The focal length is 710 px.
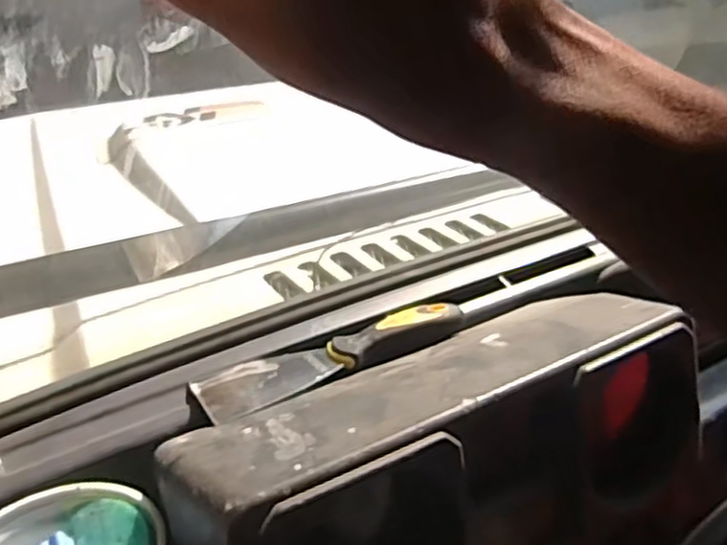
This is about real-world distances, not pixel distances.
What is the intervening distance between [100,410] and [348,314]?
19.3 centimetres

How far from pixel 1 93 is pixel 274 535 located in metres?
0.24

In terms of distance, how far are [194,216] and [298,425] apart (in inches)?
21.78

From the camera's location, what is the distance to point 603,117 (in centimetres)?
17.2

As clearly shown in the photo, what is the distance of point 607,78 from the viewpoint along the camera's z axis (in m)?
0.18

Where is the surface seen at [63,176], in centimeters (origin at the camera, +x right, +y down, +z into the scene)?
(-44.8, -14.3, 109.2)

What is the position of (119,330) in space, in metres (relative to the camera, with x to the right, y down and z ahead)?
(-0.231, 0.056, 0.690)

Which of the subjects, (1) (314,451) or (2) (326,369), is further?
(2) (326,369)

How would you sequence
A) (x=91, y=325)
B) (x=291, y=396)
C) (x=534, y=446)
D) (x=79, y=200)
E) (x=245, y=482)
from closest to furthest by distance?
(x=245, y=482), (x=534, y=446), (x=291, y=396), (x=91, y=325), (x=79, y=200)

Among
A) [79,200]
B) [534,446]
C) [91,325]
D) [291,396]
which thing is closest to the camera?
[534,446]

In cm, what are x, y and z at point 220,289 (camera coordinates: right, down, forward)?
(-14.9, 1.8, 75.7)

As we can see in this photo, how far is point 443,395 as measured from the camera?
0.40 m

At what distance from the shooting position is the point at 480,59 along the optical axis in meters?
0.16

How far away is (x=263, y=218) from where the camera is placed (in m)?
0.61

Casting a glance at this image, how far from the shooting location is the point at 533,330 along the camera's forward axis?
1.575ft

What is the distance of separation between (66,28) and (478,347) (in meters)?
0.32

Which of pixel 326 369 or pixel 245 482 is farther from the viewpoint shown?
pixel 326 369

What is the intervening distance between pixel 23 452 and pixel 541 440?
0.32 m

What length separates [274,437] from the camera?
384 millimetres

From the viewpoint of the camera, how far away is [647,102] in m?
0.18

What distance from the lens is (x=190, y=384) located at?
0.50 m

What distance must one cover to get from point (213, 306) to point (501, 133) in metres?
0.59

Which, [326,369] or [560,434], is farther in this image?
[326,369]
